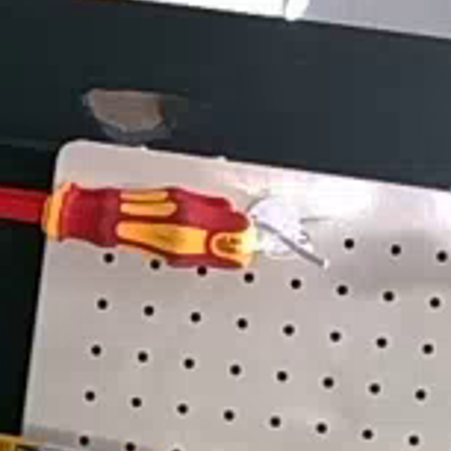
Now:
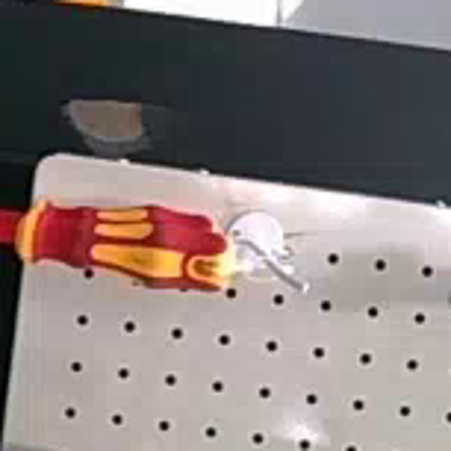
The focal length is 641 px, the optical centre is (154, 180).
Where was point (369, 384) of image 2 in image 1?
[385, 368]
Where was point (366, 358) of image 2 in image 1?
[382, 341]
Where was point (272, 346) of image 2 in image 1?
[289, 330]
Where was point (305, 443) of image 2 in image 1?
[321, 427]
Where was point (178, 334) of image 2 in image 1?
[196, 318]
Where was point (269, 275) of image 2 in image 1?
[290, 254]
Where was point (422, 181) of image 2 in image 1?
[436, 169]
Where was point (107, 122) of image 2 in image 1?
[126, 111]
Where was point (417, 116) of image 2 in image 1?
[430, 105]
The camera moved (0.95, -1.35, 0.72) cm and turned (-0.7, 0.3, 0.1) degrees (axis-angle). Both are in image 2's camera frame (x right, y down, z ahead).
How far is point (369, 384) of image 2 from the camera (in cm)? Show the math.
In image 1: (385, 368)
Lens distortion: small
With the camera's turn undone = (385, 368) rotated by (0.7, -0.3, -0.1) degrees = (381, 359)
Disparity in y = 359 - 384 = -25 px
Pixels from centre = 359 - 180 = 179 px
Depth = (focal length * move down - pixels from centre * move ahead) / disparity = (641 * (-1.35) - 179 * 0.72) / (-25) = (-865.35 - 128.88) / (-25) = -994.23 / (-25) = 39.8 cm
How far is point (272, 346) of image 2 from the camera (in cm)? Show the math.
In image 1: (289, 330)
Lens distortion: small
With the camera's turn undone = (289, 330) rotated by (0.7, -0.3, -0.1) degrees = (285, 321)
Disparity in y = 321 - 346 = -25 px
Pixels from centre = 321 - 180 = 141 px
Depth = (focal length * move down - pixels from centre * move ahead) / disparity = (641 * (-1.35) - 141 * 0.72) / (-25) = (-865.35 - 101.52) / (-25) = -966.87 / (-25) = 38.7 cm
